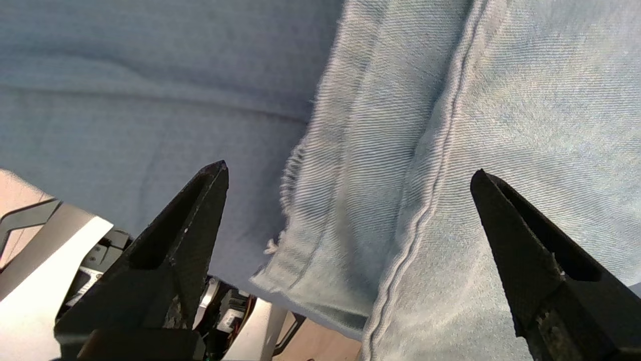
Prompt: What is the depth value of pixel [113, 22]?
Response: Around 136 mm.

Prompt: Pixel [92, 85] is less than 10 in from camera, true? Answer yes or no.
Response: Yes

